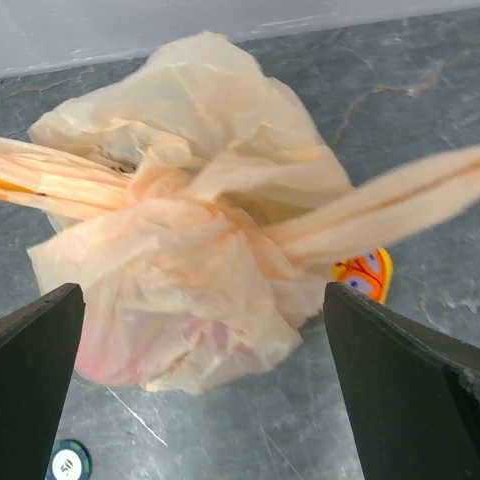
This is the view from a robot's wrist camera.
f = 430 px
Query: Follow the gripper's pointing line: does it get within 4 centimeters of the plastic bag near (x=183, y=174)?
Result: yes
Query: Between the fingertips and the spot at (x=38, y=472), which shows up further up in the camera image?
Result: The fingertips are further up in the camera image.
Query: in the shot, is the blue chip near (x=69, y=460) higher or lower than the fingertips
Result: The blue chip near (x=69, y=460) is lower in the shot.
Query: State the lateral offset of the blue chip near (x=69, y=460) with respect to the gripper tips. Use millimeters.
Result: Roughly 109 millimeters left.
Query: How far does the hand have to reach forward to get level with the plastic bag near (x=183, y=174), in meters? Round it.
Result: About 0.09 meters, forward only.
